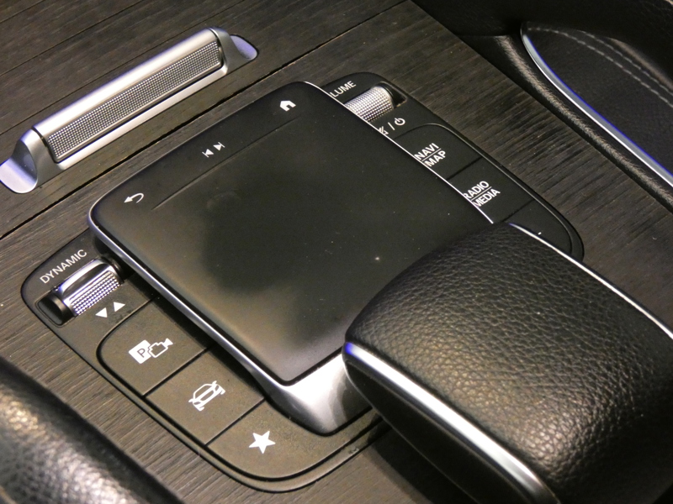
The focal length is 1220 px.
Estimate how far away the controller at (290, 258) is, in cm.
36.0
